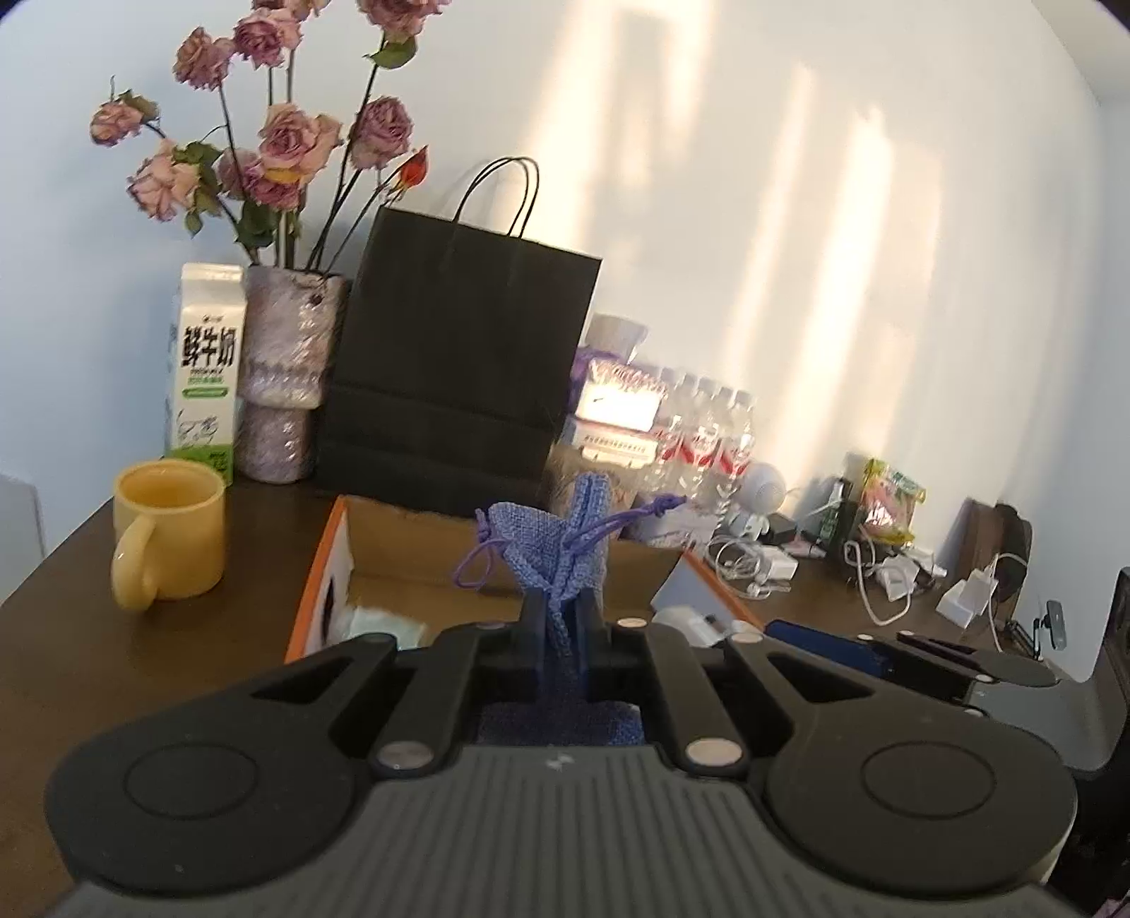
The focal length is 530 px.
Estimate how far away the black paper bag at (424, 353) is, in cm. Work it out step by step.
Real span ≈ 25.6 cm
Edge pixels: (341, 334), (568, 386)
Apparent span = sqrt((568 - 341)^2 + (386 - 334)^2) = 233 px
Distance = focal length * real span / apparent span = 530 * 25.6 / 233 = 58.2 cm
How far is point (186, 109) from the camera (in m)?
0.444
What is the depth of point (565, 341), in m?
0.563
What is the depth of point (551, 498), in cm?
63.3
